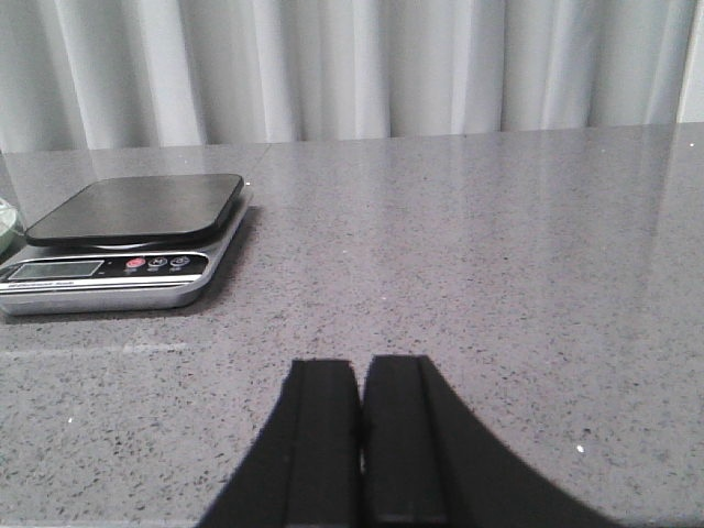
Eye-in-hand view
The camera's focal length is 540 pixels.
The estimated depth of the point at (487, 344) from the camera is 29.4 cm.
Of the point at (451, 312) and the point at (290, 68), the camera is farther from the point at (290, 68).
The z-distance from the camera to the point at (117, 239) is 37.4 cm.
Seen from the camera, the point at (405, 100) lies further off than the point at (330, 341) by about 46.7 cm.
From the point at (451, 312) to the point at (568, 131) it is 52.1 cm.
In camera coordinates, the point at (568, 131) has a depth of 74.3 cm.
distance from the point at (117, 239) to the point at (330, 341) is roughly 17.4 cm
